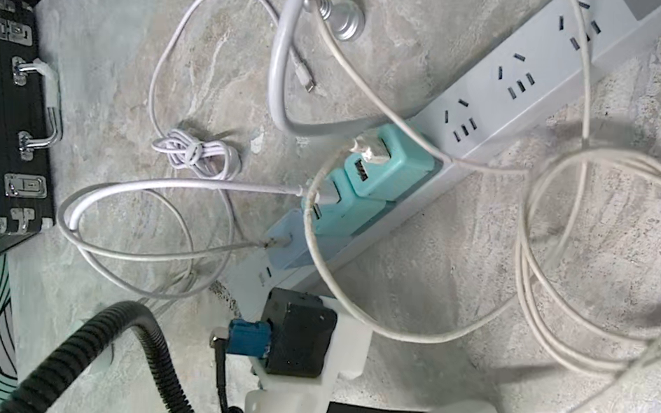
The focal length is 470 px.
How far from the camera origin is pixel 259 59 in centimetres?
45.7

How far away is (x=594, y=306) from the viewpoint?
0.832ft

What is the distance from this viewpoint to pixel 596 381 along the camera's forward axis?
9.88 inches

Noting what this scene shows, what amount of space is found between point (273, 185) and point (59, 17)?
463 mm

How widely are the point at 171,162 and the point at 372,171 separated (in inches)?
12.13

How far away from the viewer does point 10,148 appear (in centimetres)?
69.8

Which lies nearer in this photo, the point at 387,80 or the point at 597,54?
the point at 597,54

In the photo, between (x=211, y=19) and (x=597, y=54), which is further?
(x=211, y=19)

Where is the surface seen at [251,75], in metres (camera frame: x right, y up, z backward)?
(-0.065, 0.111, -0.463)

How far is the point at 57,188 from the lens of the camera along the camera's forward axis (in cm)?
69.6

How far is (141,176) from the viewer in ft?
1.88

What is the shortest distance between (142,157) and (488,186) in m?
0.41

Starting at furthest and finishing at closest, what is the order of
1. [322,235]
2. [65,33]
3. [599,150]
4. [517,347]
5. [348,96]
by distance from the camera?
[65,33] → [348,96] → [322,235] → [517,347] → [599,150]

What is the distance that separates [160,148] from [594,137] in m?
0.43

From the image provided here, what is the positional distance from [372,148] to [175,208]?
0.31m

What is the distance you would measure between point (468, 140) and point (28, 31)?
2.253ft

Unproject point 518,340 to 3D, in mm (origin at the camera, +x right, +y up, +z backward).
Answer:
(122, -81, -283)

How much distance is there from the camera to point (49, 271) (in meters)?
0.71

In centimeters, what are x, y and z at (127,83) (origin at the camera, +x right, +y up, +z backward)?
(-21.7, 12.7, -59.8)

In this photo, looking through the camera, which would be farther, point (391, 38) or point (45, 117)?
point (45, 117)

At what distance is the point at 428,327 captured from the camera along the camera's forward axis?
32.8 cm

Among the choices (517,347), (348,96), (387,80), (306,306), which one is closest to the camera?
(306,306)

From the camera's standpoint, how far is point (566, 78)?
24.4 cm
